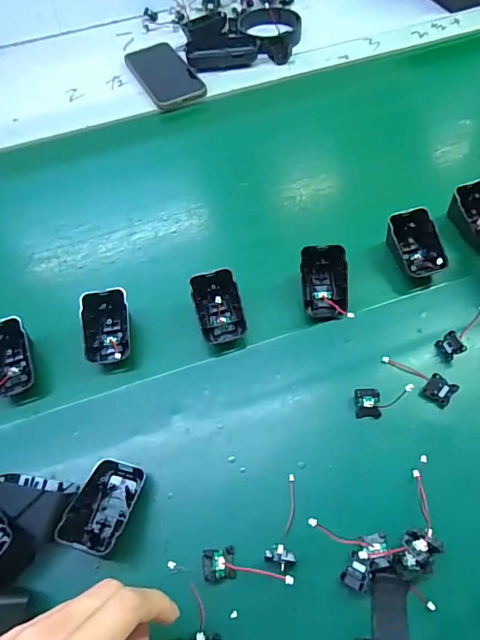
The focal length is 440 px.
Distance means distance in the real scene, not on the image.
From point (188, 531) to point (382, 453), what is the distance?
0.558ft

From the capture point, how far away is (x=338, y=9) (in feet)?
2.51

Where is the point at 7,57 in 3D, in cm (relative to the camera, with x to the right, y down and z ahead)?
(-38.5, -43.6, 72.3)

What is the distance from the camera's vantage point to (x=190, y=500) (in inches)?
13.98

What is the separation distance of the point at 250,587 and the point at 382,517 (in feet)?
0.37

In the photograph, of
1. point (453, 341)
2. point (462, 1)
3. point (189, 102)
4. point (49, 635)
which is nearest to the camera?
point (49, 635)

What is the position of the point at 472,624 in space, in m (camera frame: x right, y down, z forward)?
(0.162, 0.212, 0.303)

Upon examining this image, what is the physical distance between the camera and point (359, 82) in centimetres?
87.8

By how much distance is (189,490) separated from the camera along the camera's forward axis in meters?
0.36

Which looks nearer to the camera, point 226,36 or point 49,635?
point 49,635

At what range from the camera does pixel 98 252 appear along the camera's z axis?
49.5 cm

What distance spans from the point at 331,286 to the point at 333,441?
156mm

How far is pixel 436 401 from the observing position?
37.7 centimetres

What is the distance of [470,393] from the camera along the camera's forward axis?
1.262 ft

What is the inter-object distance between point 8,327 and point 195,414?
200 millimetres

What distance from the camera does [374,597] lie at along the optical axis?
31.5 centimetres

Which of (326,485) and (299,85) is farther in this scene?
(299,85)

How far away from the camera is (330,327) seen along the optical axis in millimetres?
424

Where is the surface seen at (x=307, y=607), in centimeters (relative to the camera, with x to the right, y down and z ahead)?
(4.9, 20.9, 31.6)

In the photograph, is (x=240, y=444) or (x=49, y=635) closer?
(x=49, y=635)

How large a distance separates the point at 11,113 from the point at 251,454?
0.60 metres

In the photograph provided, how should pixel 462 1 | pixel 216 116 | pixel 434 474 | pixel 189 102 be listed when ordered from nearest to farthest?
pixel 434 474 < pixel 189 102 < pixel 462 1 < pixel 216 116

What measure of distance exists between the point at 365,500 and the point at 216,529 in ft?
0.40
